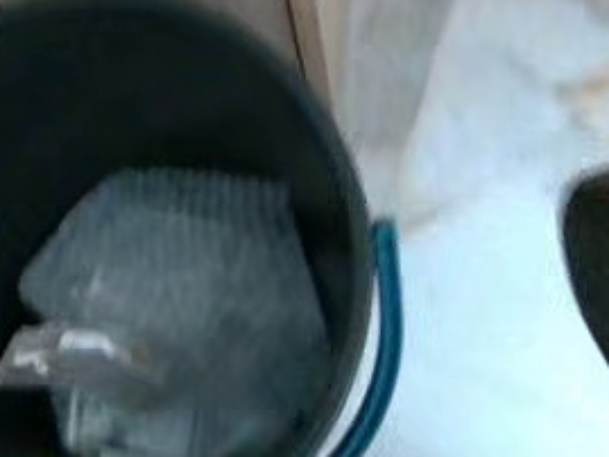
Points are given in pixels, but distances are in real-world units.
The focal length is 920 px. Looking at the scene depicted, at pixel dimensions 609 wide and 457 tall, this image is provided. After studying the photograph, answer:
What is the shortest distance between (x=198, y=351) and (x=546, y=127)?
316 millimetres

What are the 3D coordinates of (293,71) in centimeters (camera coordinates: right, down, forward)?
(-0.5, -6.7, 39.2)

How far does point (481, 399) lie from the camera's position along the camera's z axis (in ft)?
2.12

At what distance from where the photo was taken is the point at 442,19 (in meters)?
0.71

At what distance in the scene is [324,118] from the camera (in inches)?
15.65

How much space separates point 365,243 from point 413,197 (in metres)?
0.29

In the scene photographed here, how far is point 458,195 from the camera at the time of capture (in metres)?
0.69

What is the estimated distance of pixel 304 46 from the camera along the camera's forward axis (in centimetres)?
60.4

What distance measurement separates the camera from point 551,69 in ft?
2.30

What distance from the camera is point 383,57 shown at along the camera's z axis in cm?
71.3

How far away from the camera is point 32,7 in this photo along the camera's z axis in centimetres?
43.3

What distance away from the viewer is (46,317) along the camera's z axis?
0.56 m

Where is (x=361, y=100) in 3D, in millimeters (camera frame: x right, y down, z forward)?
(41, -98, 710)

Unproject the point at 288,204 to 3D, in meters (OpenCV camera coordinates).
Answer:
(-0.010, -0.014, 0.520)
